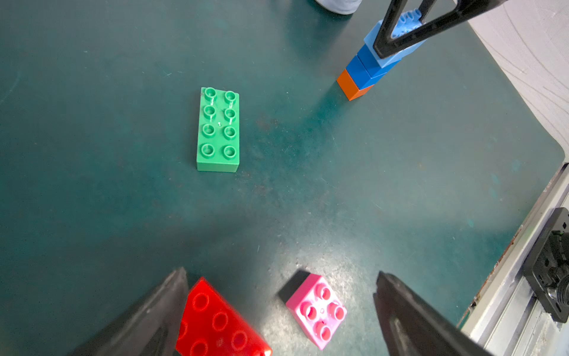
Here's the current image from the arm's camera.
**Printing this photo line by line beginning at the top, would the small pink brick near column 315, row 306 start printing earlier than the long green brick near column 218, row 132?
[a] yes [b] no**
b

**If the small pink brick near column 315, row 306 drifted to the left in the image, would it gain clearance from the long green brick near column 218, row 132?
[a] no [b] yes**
a

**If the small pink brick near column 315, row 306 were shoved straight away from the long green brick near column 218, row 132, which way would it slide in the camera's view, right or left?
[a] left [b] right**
b

